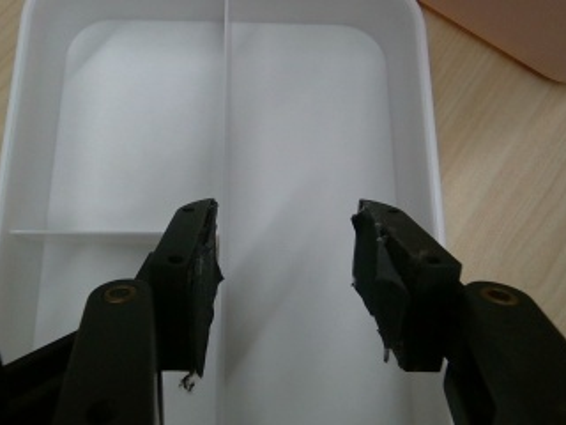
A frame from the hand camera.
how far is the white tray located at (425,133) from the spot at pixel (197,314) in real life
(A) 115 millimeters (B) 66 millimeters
A
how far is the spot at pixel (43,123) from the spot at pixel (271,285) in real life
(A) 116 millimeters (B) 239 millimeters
A
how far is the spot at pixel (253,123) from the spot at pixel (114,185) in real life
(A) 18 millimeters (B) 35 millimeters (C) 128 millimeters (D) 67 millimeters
D
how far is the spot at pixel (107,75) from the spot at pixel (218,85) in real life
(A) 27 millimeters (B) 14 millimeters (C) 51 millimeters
C
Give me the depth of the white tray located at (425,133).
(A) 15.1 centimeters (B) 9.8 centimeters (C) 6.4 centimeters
A
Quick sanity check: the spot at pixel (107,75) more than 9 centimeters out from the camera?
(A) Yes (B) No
A
